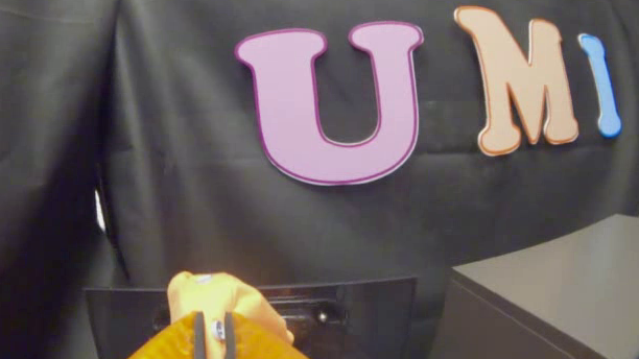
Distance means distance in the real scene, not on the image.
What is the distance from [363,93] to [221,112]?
23.0 centimetres

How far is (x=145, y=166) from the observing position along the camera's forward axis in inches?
18.89

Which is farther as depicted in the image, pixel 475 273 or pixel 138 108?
pixel 138 108

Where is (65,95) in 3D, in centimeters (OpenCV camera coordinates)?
(-31.5, -12.7, 33.4)

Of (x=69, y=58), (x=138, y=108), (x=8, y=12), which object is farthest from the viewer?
(x=138, y=108)

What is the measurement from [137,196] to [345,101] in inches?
14.55

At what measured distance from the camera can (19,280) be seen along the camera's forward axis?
0.826 feet

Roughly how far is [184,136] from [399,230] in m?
0.395

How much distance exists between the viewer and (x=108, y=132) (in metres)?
0.449

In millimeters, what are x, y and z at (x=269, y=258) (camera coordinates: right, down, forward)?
(-77, 149, 546)

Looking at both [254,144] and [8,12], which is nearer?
[8,12]

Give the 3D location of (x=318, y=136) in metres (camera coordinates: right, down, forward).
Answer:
(0.001, -0.076, 0.530)

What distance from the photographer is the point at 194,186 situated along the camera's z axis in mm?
523

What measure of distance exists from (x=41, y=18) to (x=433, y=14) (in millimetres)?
617

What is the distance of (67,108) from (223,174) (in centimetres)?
26.8

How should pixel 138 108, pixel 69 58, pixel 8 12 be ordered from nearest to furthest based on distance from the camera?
pixel 8 12 < pixel 69 58 < pixel 138 108

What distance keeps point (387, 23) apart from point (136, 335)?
60.5 cm

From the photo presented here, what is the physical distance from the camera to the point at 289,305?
0.964ft

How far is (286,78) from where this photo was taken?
0.514 m

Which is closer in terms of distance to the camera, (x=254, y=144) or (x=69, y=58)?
(x=69, y=58)

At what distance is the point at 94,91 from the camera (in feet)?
1.300

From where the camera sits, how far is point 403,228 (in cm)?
56.0

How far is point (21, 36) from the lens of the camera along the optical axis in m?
0.254
